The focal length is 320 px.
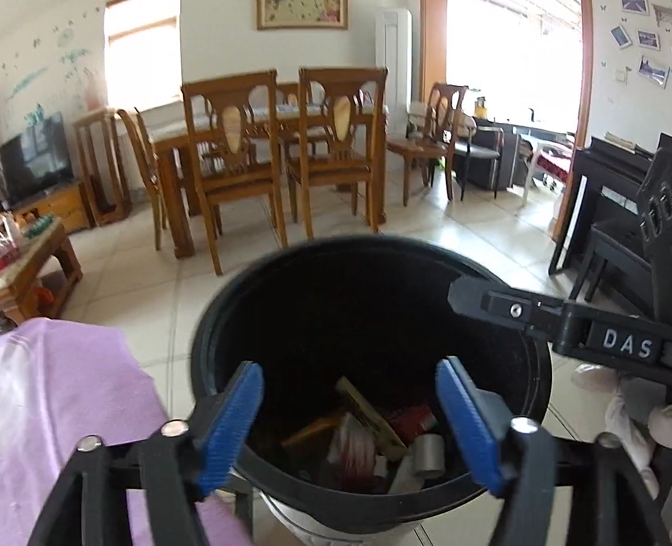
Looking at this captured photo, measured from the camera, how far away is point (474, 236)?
2022 millimetres

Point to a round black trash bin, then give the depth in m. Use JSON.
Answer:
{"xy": [233, 302], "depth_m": 0.263}

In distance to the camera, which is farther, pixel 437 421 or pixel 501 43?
pixel 501 43

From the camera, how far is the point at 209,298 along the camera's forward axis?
4.814ft

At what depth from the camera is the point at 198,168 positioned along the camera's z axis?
132.4 cm

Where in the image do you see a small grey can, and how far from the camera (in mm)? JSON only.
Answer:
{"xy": [430, 454], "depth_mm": 316}

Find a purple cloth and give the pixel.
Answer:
[48, 405]

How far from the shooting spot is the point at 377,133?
154.4cm

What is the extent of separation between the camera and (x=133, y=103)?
7.995 feet

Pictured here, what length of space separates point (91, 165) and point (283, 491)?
335.9cm

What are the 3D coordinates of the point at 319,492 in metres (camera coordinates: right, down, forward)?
(-0.009, 0.103, 0.124)

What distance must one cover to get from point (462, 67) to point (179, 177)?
11.256ft

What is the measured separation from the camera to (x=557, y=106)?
3204 millimetres

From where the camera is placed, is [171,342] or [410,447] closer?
[410,447]

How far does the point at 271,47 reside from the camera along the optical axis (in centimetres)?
261.5

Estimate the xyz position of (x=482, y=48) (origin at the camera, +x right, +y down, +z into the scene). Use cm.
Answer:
(183.8, -292.1, 301.6)

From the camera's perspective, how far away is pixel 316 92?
9.202 feet

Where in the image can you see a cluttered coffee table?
[11,260]

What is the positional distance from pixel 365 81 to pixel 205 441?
5.135 ft

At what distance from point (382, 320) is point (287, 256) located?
0.469 ft

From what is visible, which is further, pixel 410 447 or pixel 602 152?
pixel 602 152

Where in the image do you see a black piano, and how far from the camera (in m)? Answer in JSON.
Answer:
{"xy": [608, 209], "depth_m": 1.321}
